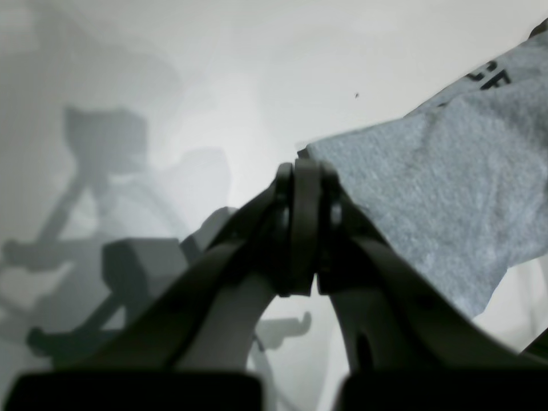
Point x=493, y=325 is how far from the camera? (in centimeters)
roughly 27.8cm
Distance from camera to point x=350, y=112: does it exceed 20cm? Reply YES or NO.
YES
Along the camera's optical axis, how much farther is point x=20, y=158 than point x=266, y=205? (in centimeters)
roughly 10.0cm
